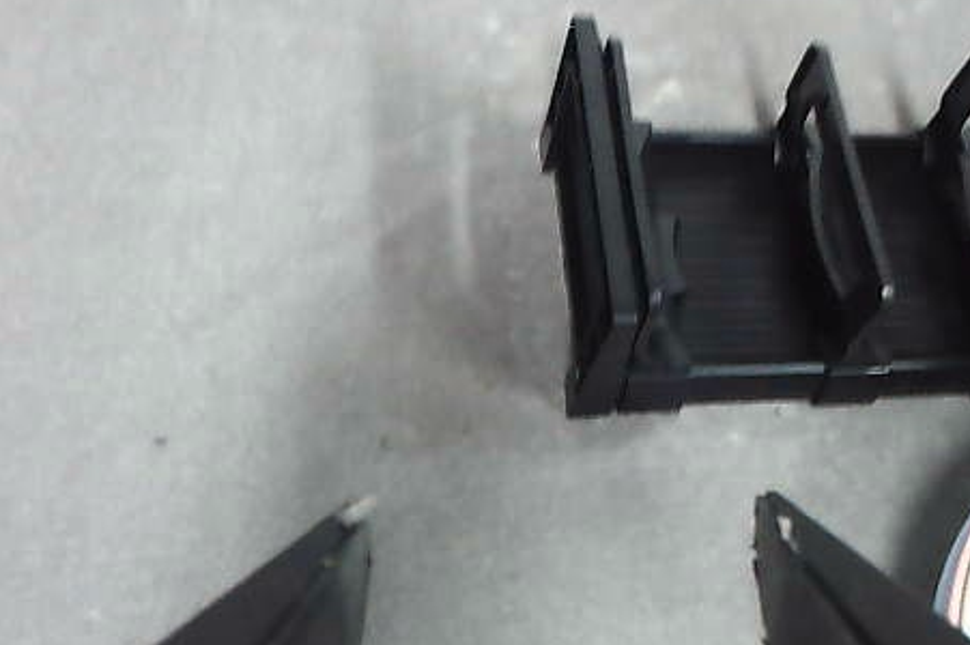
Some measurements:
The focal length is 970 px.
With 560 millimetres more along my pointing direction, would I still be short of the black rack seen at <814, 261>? No.
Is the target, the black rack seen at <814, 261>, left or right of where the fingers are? Right.
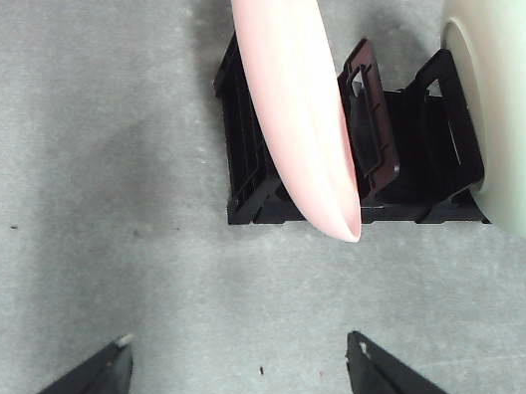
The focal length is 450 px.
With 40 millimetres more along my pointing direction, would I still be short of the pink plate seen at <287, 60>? Yes.
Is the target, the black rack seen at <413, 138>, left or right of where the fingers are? Right.
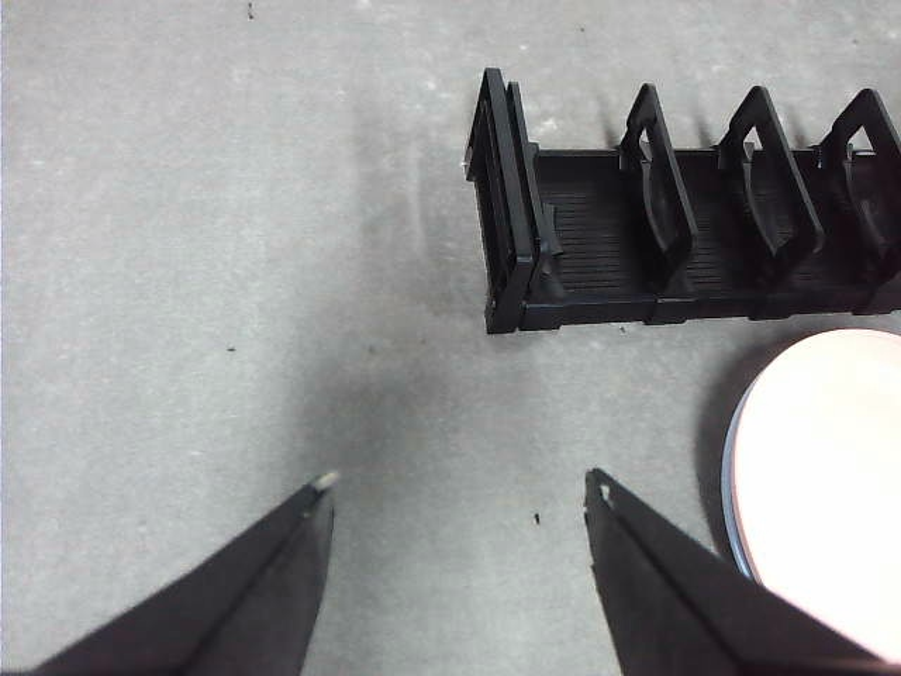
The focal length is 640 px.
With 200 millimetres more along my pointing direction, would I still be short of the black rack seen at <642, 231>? Yes.
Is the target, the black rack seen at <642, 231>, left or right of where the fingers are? Right.
